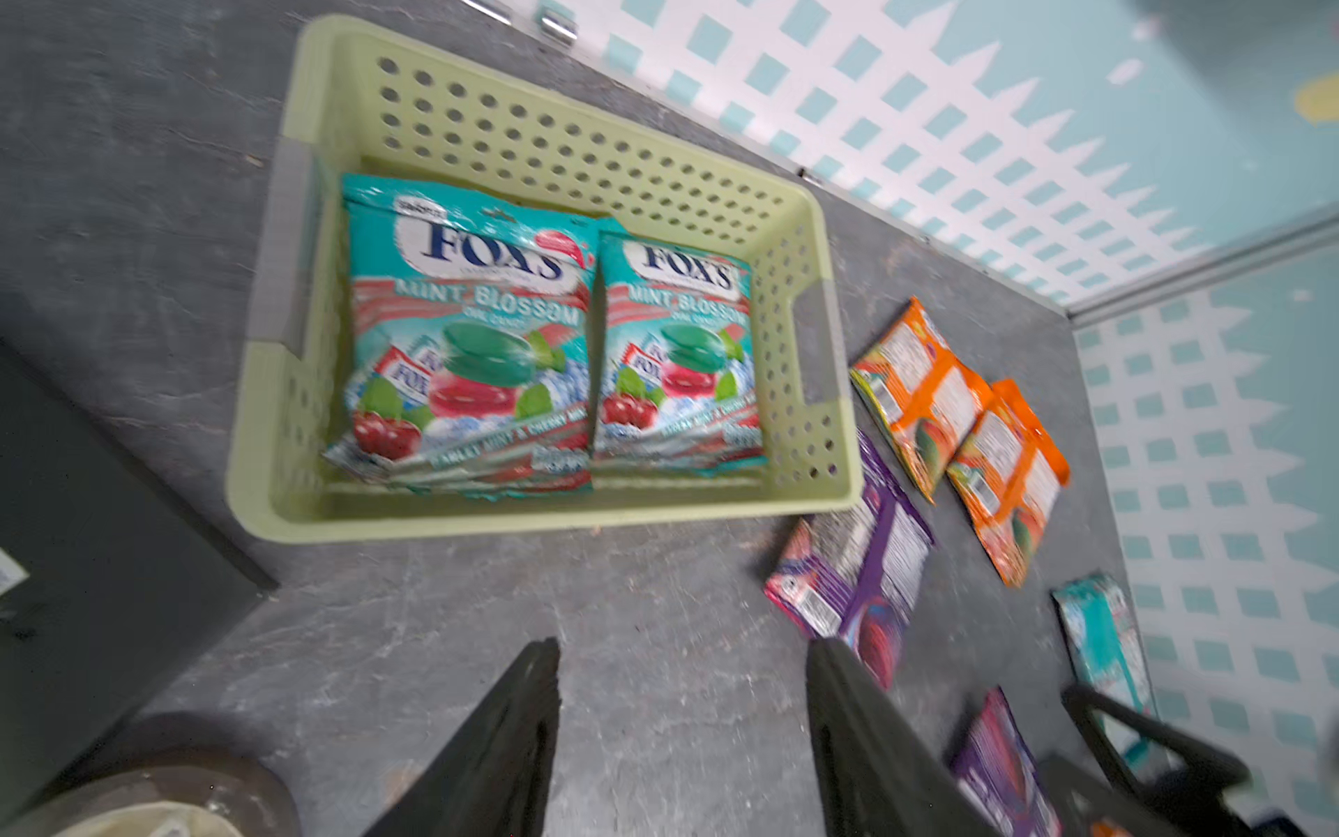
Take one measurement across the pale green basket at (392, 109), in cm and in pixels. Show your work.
True size ≈ 30.6 cm
Edge pixels: (254, 282), (828, 255)
Size in the image = sqrt((828 - 254)^2 + (282 - 255)^2) = 575 px
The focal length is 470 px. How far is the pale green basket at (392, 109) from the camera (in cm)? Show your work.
Depth = focal length * true size / size in the image = 470 * 30.6 / 575 = 25.0 cm
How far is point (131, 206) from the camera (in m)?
0.221
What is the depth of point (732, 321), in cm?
34.1
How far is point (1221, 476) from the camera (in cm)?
59.5
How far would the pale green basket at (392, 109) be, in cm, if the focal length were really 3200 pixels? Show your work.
Depth = focal length * true size / size in the image = 3200 * 30.6 / 575 = 170.3 cm
